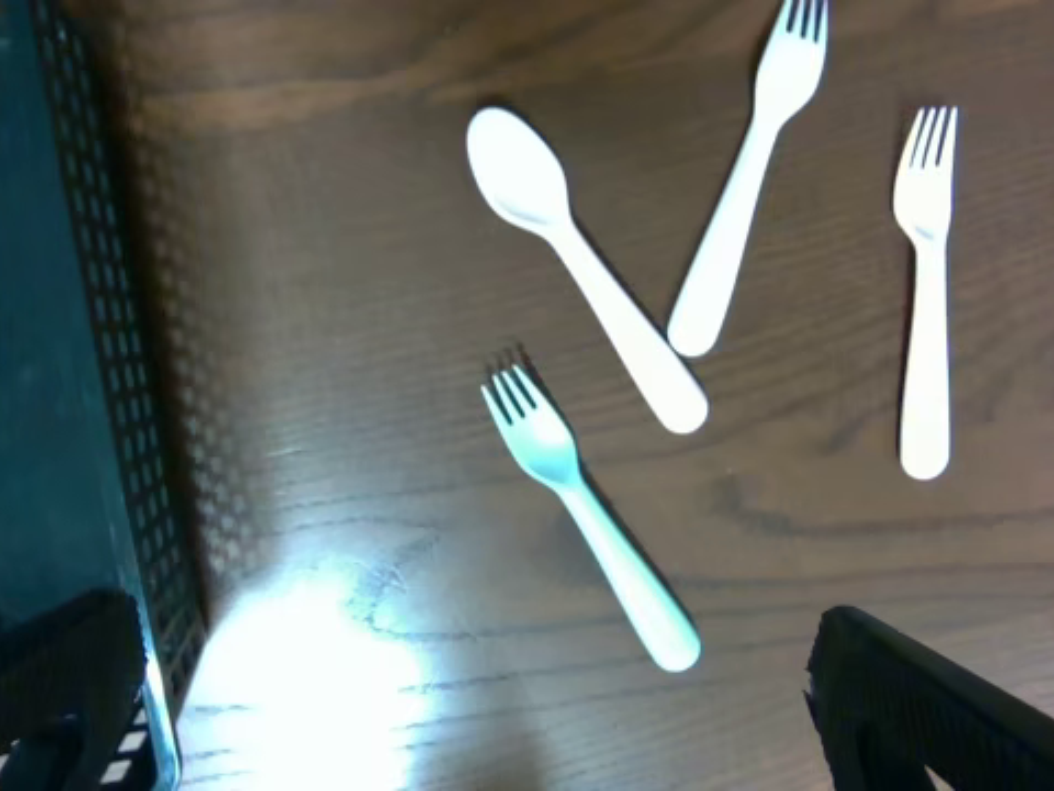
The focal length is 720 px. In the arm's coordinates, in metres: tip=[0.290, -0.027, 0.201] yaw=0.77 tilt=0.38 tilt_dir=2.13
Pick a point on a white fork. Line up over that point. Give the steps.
White fork: pixel (923, 198)
Where the gripper would land: (430, 443)
Gap right in the image ~ 0.213 m
Gap up in the image ~ 0.107 m
Image right, in the arm's axes = (cos(yaw), sin(yaw)) = (cos(0.77), sin(0.77)) = (0.718, 0.696)
Image up, in the arm's axes = (-sin(yaw), cos(yaw)) = (-0.696, 0.718)
Move = gap right * image right + gap up * image up = 0.213 * (0.718, 0.696) + 0.107 * (-0.696, 0.718) = (0.078, 0.225) m
Target = tip + move = (0.290, -0.027) + (0.078, 0.225) = (0.368, 0.198) m
Distance to move = sqrt(0.078**2 + 0.225**2) = 0.238 m
Lined up already (within 0.02 m)? 0.238 >= 0.02, so no
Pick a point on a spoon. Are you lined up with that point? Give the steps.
Spoon: pixel (517, 172)
Where the gripper would land: (430, 443)
Gap right in the image ~ 0.035 m
Gap up in the image ~ 0.112 m
Image right, in the arm's axes = (cos(yaw), sin(yaw)) = (cos(0.77), sin(0.77)) = (0.718, 0.696)
Image up, in the arm's axes = (-sin(yaw), cos(yaw)) = (-0.696, 0.718)
Move = gap right * image right + gap up * image up = 0.035 * (0.718, 0.696) + 0.112 * (-0.696, 0.718) = (-0.053, 0.105) m
Target = tip + move = (0.290, -0.027) + (-0.053, 0.105) = (0.237, 0.078) m
Distance to move = sqrt((-0.053)**2 + 0.105**2) = 0.118 m
Lined up (within 0.02 m)? 0.118 >= 0.02, so no
